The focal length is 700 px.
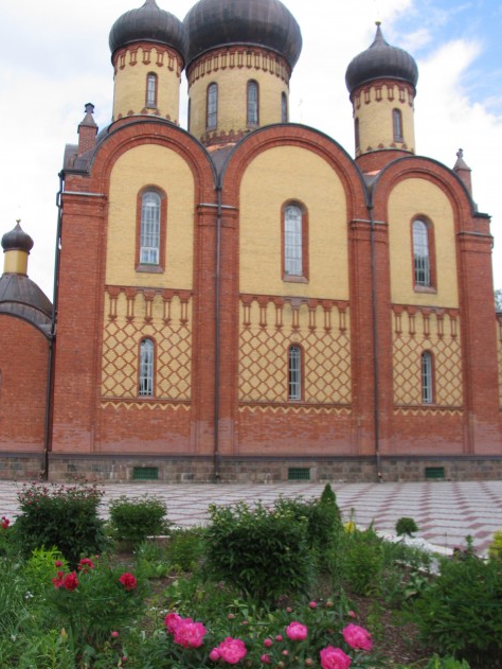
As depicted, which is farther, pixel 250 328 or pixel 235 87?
pixel 235 87

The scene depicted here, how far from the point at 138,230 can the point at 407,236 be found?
8.07 meters

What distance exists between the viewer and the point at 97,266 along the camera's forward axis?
18.1 meters

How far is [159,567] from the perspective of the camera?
583 cm

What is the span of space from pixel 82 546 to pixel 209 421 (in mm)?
11931

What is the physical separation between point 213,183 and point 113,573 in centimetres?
1602

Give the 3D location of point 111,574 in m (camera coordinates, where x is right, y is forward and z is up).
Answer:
(-0.87, 4.35, -1.49)

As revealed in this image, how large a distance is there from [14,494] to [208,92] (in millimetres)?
15526

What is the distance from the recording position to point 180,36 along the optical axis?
21.8m

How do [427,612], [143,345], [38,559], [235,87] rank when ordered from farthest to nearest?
[235,87] > [143,345] > [38,559] > [427,612]

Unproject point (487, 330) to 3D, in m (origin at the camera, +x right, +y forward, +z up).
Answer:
(7.12, 20.94, 0.13)

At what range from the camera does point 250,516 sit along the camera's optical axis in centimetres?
508

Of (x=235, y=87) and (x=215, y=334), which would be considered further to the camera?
(x=235, y=87)

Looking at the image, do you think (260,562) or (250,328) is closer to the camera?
(260,562)

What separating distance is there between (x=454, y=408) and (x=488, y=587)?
16.9 metres

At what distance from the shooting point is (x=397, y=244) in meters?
20.8

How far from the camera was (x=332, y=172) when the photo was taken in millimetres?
20649

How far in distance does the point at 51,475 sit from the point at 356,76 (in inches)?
657

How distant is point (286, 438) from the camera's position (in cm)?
1871

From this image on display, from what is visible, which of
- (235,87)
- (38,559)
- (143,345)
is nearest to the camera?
(38,559)

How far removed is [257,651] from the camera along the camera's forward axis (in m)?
3.00

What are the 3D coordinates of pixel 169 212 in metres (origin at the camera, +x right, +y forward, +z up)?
(-2.22, 19.03, 3.34)

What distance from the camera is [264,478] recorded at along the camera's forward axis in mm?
18205
